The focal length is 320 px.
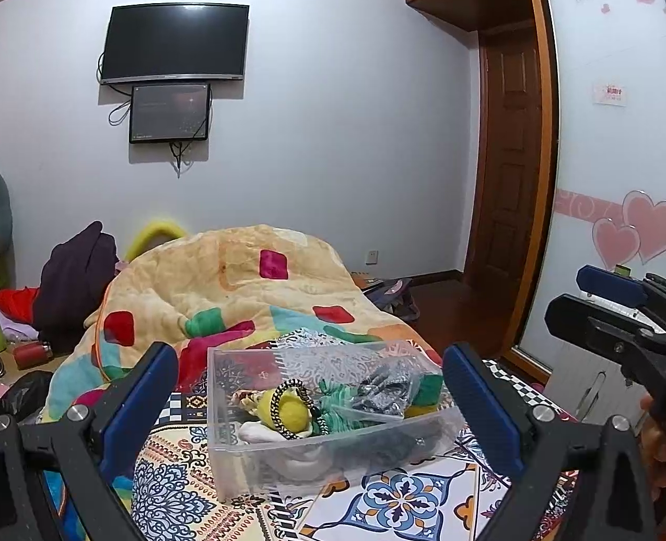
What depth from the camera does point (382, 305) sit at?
1.701 m

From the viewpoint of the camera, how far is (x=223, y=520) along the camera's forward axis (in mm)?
197

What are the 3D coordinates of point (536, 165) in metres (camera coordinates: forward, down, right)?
(1.713, -0.658, 1.347)

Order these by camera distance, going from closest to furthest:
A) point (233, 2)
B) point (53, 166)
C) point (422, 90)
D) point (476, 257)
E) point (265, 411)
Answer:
1. point (265, 411)
2. point (53, 166)
3. point (233, 2)
4. point (422, 90)
5. point (476, 257)

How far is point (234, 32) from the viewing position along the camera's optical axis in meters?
1.220

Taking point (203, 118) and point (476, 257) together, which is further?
point (476, 257)

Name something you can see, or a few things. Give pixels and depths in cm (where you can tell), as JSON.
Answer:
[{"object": "tile-patterned cloth", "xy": [394, 506], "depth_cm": 23.2}, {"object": "cream-yellow plush blanket", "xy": [227, 293], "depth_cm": 79.0}, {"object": "crumpled clear plastic bag", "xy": [384, 380]}]

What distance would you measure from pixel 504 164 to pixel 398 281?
1.190 m

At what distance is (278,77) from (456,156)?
1.422 m

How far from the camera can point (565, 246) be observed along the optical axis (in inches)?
43.76

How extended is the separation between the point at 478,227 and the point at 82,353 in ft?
8.113

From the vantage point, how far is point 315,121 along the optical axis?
164.9 cm

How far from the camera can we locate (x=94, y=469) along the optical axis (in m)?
0.045

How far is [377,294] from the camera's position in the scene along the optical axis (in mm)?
1694

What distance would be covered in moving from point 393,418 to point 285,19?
188.5 centimetres

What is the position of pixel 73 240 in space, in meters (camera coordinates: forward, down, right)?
(0.796, -0.087, -0.844)

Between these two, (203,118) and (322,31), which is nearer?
(203,118)

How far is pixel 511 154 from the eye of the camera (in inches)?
74.44
